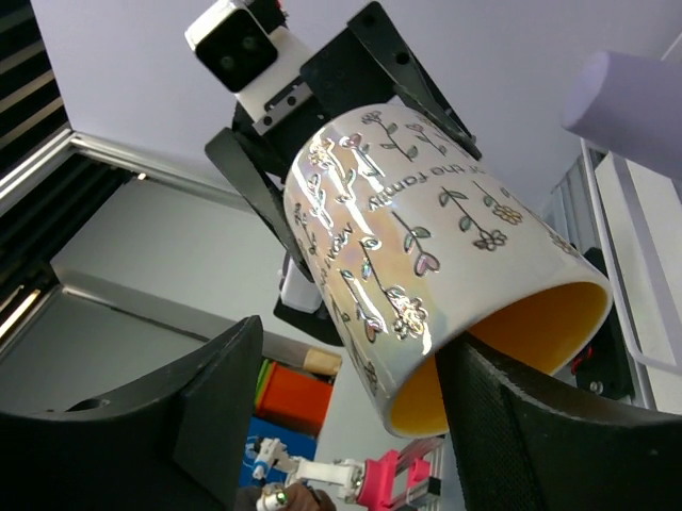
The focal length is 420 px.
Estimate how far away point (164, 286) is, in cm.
235.1
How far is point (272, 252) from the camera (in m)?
2.595
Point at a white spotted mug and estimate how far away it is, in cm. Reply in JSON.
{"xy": [422, 250], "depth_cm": 12.5}
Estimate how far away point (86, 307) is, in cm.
246.9
